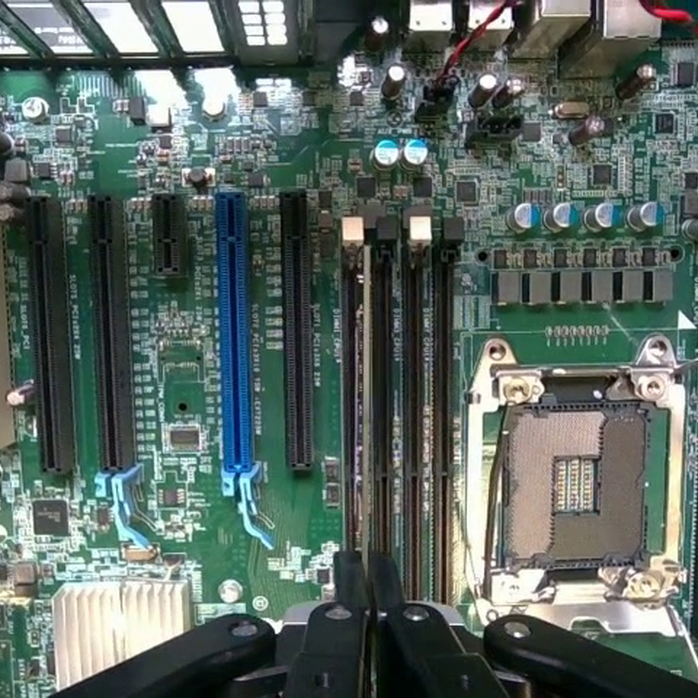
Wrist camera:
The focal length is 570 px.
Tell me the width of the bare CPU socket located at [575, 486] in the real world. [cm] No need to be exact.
Around 5 cm, I'd say.
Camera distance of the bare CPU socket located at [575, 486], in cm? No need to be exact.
The bare CPU socket located at [575, 486] sits about 20 cm away.
